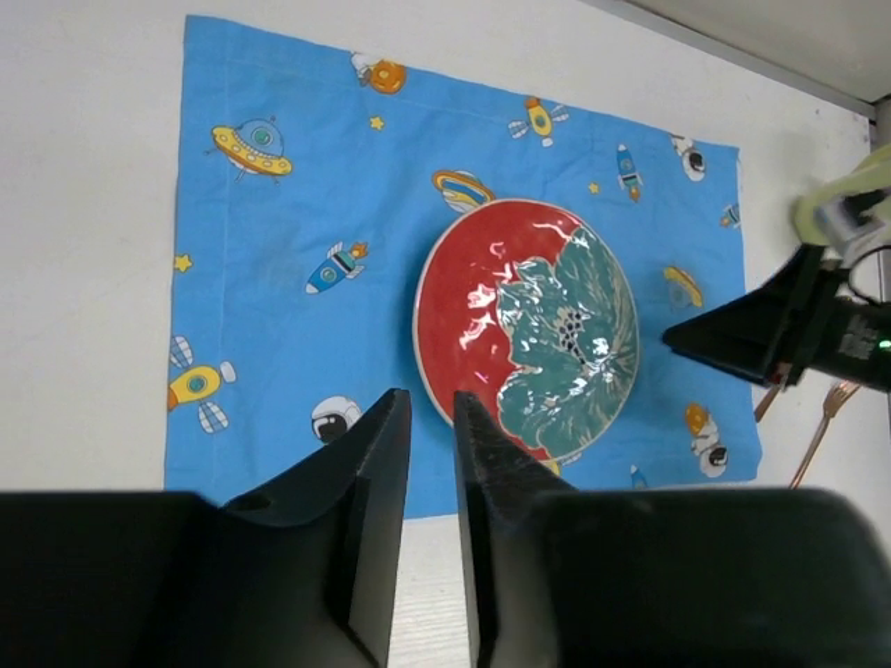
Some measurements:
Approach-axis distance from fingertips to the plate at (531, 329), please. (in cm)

21.3 centimeters.

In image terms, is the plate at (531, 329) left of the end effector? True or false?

False.

